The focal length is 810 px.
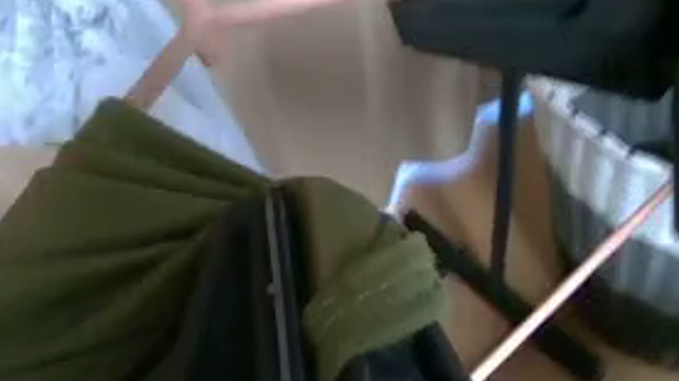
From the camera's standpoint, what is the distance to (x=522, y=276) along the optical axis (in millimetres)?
1312

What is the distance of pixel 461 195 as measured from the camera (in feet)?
4.677

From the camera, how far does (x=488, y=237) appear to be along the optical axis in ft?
4.475

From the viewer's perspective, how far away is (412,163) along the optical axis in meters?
1.327

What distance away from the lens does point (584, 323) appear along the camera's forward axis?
1256 millimetres

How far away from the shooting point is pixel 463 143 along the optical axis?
1.406m
